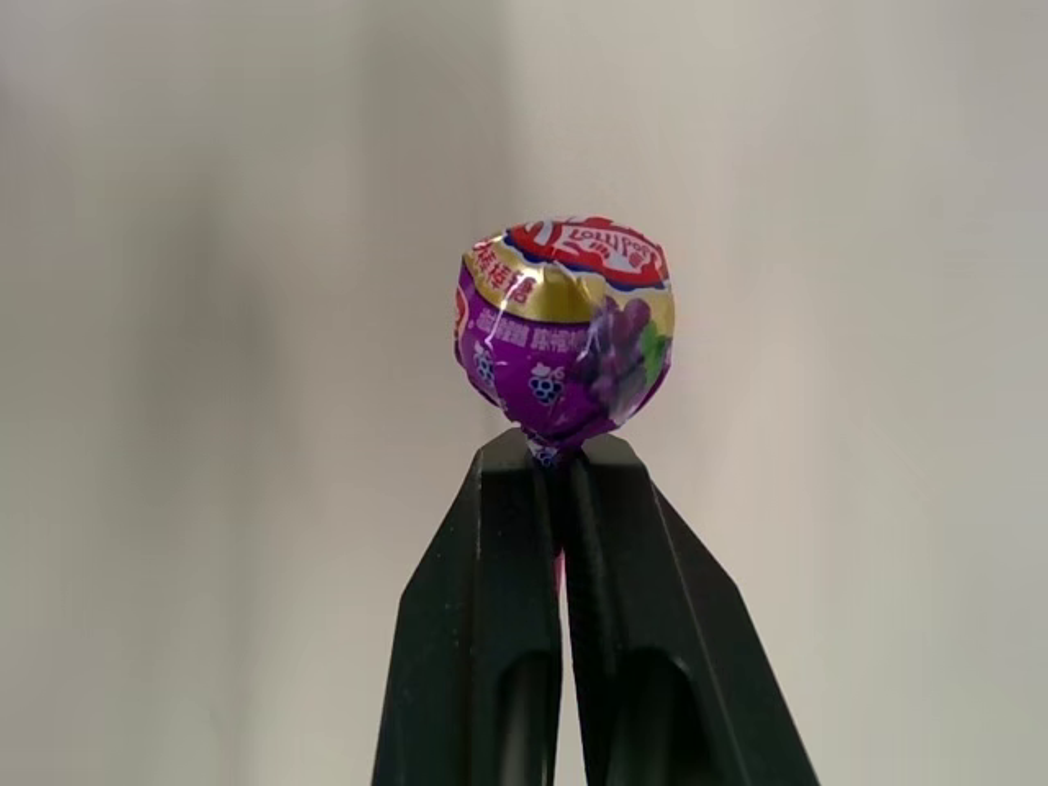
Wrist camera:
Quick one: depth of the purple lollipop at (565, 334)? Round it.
Estimated at 7 centimeters.

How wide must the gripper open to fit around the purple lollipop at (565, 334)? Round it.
I'd put it at 3 centimeters.

